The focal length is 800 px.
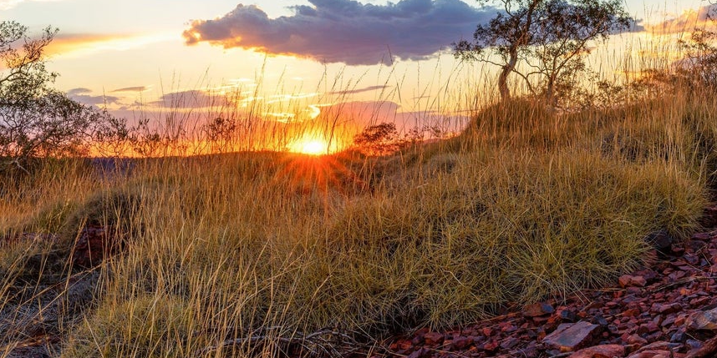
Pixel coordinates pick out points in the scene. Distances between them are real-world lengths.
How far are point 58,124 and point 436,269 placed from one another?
1513 centimetres

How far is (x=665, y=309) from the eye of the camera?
4.55 metres

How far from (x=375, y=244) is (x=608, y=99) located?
4.74 m

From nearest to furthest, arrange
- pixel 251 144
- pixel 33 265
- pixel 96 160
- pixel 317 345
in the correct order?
pixel 317 345 < pixel 33 265 < pixel 251 144 < pixel 96 160

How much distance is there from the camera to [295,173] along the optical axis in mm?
7509

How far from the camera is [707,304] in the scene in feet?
14.7

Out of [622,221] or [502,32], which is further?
[502,32]

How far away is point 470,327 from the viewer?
4.85m

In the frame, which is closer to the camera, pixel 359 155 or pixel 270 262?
pixel 270 262

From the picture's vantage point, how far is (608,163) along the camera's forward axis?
6.43 metres

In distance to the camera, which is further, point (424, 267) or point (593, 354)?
point (424, 267)

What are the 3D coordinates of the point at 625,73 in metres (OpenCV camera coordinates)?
(2.85, -1.17, 9.11)

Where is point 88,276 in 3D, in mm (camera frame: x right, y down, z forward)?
(-2121, 767, 6085)

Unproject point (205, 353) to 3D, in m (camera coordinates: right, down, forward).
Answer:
(-0.75, 0.84, 3.85)

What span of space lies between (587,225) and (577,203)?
0.98 feet

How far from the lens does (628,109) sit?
8873 mm

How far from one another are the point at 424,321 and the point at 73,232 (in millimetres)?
3694

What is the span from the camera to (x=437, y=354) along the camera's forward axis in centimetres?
457

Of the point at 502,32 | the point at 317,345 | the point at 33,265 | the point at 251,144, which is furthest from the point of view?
the point at 502,32

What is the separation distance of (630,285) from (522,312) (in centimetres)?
69

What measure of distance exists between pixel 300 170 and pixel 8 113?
1297 cm

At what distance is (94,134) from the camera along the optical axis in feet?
48.0

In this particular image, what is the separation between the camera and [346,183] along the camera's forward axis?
26.4 feet
